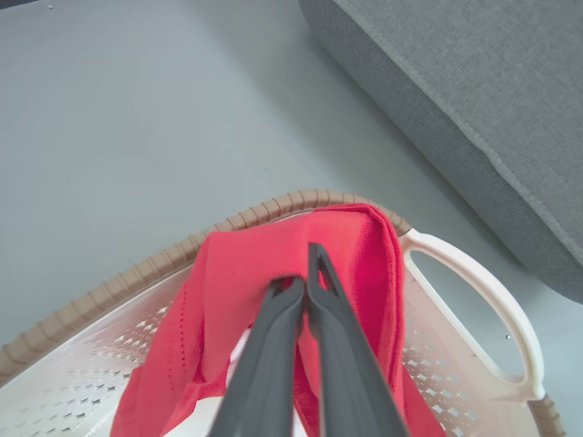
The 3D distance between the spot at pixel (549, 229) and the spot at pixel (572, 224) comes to 1.9 cm.
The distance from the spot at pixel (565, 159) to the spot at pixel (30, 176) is 50.3 cm.
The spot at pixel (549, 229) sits 26.2 cm from the camera.
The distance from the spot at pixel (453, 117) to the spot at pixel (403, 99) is 5.5 cm.
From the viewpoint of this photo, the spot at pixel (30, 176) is 31.3 cm away.
